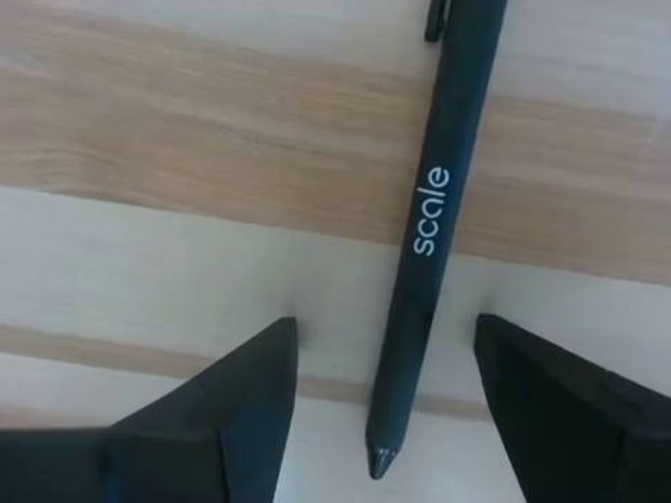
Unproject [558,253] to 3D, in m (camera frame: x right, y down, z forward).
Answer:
(0.049, 0.000, 0.097)

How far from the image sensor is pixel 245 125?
0.092 metres

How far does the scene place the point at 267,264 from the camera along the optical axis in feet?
0.335

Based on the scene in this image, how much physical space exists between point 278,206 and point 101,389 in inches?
2.66

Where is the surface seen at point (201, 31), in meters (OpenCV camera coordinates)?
(-0.026, -0.042, 0.087)

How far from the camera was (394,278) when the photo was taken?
4.01 inches

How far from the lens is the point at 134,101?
0.092m

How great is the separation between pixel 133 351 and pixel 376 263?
6.3 cm

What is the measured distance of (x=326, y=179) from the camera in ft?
0.313

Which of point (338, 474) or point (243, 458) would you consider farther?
point (338, 474)

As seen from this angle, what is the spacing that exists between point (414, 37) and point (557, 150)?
36 mm

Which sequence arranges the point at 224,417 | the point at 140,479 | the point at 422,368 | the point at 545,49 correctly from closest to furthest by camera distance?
the point at 140,479, the point at 224,417, the point at 545,49, the point at 422,368

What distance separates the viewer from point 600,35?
0.083 m

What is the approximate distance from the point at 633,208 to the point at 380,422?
0.074 meters

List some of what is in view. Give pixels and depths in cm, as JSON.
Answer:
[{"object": "black pen", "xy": [434, 210], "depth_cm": 9.2}]

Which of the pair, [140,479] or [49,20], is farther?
[49,20]

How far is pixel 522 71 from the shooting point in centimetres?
8.6

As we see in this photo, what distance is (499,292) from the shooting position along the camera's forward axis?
0.331ft
